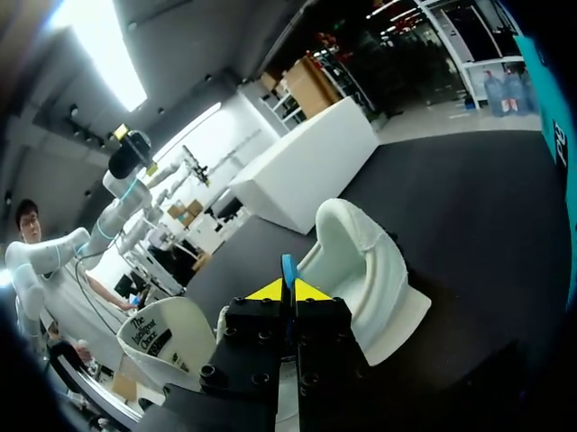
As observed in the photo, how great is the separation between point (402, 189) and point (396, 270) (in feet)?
0.677

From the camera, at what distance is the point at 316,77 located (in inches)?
103.14

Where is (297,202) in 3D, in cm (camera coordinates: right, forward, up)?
(1.4, 33.3, 1.6)

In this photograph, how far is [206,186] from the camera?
412.5 centimetres

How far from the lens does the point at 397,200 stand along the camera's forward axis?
9.76 inches

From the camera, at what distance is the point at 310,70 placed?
100.18 inches

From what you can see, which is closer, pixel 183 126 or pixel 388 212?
pixel 388 212

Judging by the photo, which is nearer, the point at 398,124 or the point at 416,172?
the point at 416,172

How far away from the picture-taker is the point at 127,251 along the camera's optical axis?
1328 millimetres

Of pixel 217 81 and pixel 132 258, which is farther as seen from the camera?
pixel 217 81

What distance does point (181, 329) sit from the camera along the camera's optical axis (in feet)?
0.263

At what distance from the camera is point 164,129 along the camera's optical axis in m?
3.688

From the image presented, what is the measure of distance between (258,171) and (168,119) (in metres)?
5.052

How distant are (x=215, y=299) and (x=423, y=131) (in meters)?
2.551

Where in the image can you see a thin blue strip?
(288, 268)

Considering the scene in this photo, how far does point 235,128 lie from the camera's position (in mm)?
4380

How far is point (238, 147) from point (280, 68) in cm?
235.7

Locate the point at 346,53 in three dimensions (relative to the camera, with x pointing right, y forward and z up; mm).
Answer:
(1015, 2434, 2857)
